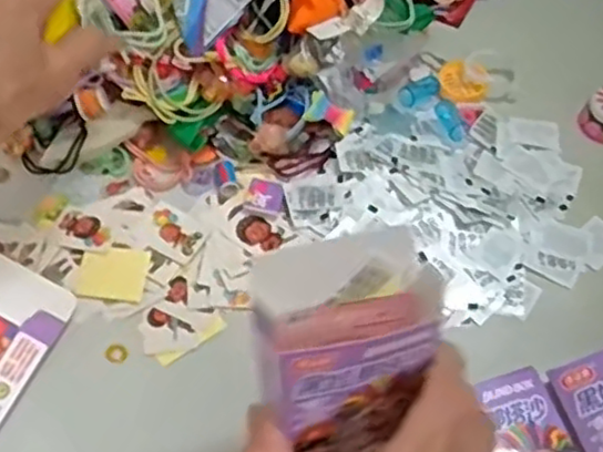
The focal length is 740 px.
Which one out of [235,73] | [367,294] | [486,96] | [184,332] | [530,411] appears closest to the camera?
[367,294]

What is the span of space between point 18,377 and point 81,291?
5.8cm

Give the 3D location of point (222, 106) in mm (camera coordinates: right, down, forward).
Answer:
(-49, -74, 460)

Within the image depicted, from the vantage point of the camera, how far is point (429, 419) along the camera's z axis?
274 mm

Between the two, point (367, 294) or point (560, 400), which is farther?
point (560, 400)

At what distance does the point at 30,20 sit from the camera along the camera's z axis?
0.34 meters

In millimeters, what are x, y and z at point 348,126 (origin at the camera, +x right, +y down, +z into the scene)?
(30, -62, 466)

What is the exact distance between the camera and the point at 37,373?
40.0cm

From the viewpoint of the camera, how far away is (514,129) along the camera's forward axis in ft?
1.58

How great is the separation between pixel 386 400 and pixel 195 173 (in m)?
0.22

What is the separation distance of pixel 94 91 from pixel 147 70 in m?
0.04

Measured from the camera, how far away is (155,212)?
0.45m

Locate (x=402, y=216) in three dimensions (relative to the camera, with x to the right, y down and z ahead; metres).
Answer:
(0.060, -0.006, 0.436)

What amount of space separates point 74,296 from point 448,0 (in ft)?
1.08

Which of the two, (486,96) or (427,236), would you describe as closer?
(427,236)

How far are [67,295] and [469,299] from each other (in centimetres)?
22.8

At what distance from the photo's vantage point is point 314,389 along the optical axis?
281mm

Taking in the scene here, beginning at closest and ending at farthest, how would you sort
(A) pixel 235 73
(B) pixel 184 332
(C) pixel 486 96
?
(B) pixel 184 332
(A) pixel 235 73
(C) pixel 486 96

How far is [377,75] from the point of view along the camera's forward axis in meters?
0.51

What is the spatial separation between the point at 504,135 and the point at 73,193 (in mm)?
276

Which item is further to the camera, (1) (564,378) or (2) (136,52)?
(2) (136,52)

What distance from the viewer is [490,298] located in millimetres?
419

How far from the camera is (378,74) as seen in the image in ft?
1.66
